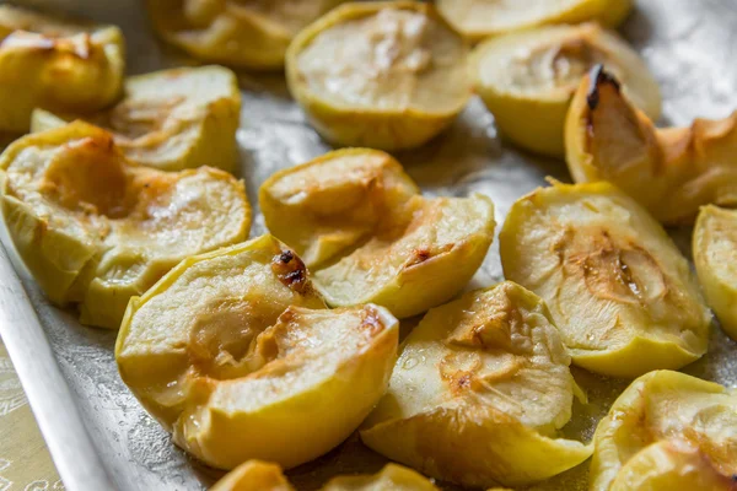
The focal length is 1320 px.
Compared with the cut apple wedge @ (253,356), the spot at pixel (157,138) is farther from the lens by 97 mm.
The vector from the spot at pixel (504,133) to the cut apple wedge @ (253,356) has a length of 175 mm.
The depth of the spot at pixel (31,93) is 448 mm.
